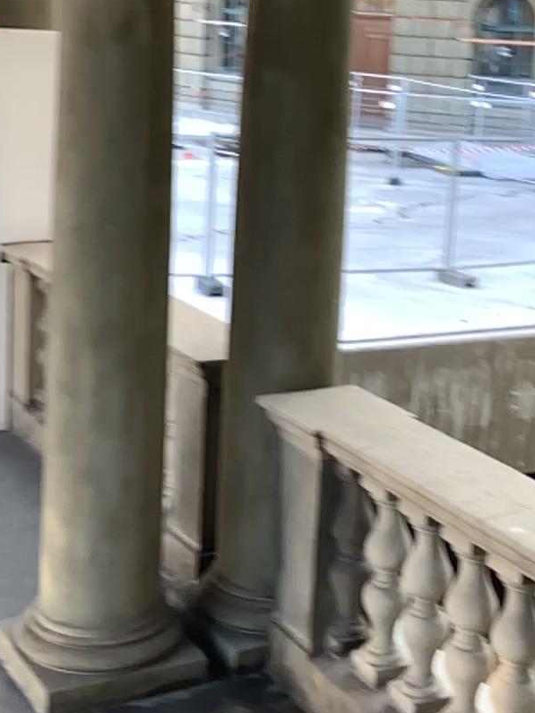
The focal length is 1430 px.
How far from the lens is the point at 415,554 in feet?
14.4

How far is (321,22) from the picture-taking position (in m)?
4.74

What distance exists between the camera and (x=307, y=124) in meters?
4.83

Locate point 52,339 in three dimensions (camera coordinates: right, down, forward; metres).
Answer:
(-0.70, -0.06, 4.72)

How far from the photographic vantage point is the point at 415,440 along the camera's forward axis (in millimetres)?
4442

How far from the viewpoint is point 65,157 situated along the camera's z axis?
455cm

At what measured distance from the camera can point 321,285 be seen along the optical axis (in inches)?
196

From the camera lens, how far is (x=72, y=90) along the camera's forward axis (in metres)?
4.47

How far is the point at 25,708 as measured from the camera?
15.6ft

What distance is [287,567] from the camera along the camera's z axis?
196 inches
